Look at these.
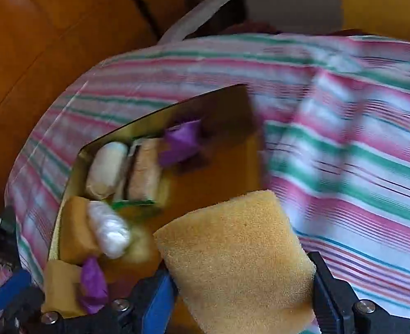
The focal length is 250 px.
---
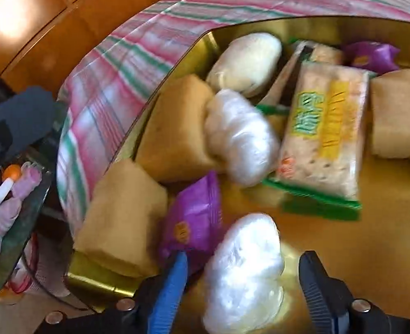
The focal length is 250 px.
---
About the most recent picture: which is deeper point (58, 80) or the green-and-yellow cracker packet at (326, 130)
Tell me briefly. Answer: It would be point (58, 80).
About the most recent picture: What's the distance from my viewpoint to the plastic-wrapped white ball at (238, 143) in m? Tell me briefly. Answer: Its depth is about 0.160 metres.
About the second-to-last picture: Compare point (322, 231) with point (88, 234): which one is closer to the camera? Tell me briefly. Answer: It looks like point (322, 231) is nearer.
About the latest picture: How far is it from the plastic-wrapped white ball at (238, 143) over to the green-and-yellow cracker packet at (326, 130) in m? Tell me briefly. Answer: 0.055 metres
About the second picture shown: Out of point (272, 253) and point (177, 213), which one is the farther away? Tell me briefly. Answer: That would be point (177, 213).
